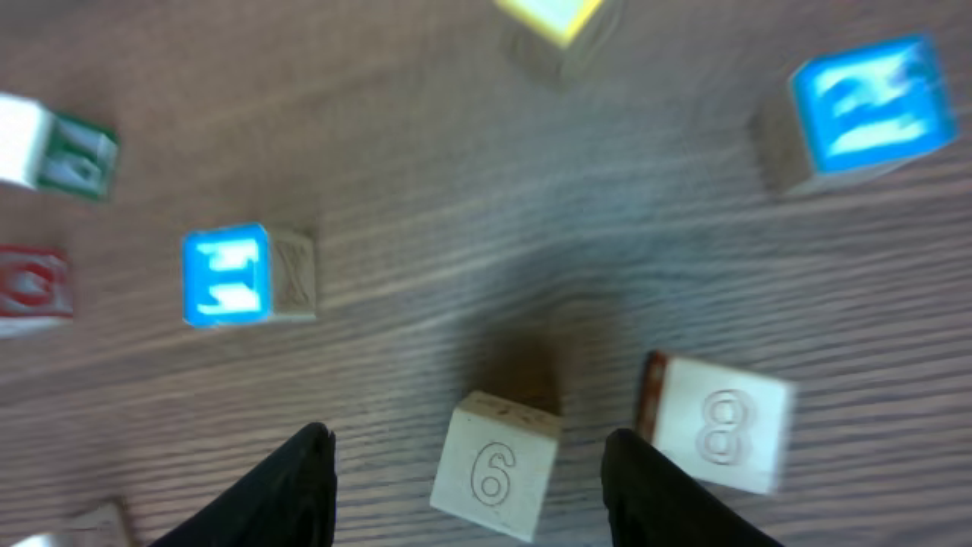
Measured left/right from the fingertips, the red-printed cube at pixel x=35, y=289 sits 7.0 in left.
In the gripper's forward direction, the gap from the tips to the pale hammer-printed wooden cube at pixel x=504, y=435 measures 1.4 in.
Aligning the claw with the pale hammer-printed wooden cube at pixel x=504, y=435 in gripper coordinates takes 0.3 in right and 1.1 in down.
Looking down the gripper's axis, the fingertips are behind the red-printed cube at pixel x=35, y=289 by 4.0 in.
